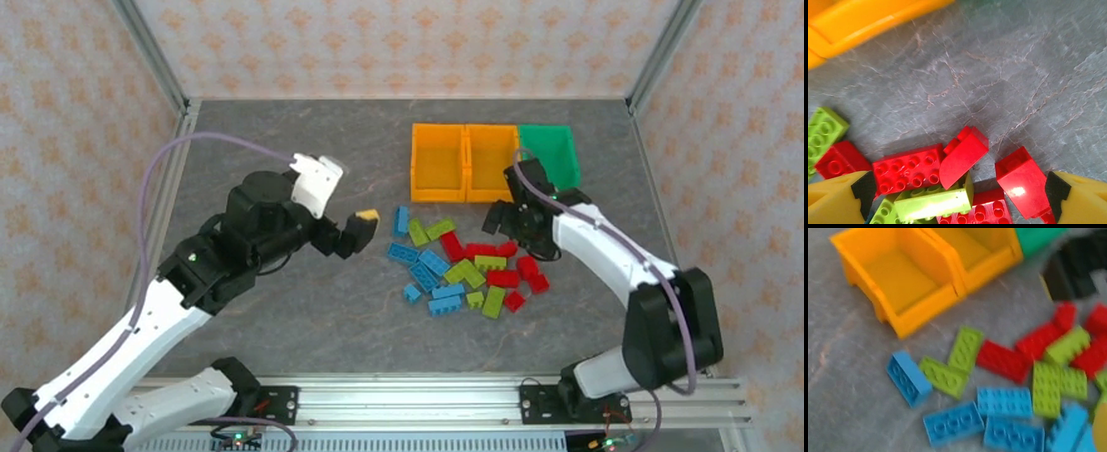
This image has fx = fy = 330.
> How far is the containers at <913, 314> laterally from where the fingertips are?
Seen from the wrist camera, the containers at <913, 314> is offset from the fingertips by 2.3 centimetres to the left.
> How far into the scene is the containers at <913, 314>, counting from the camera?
The distance between the lens and the containers at <913, 314> is 44.5 centimetres.
